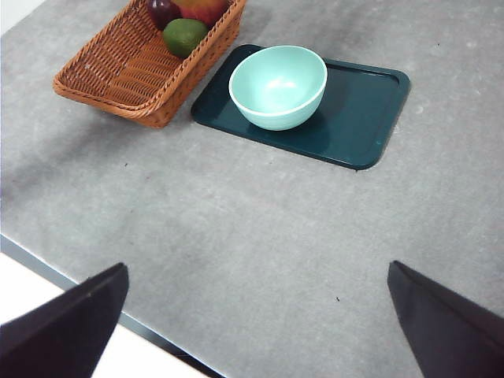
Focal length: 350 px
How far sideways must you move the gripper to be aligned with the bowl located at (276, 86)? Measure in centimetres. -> Looks like 2.5 centimetres right.
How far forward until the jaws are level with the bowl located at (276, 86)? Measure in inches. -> Roughly 15.3 inches ahead of the tips.
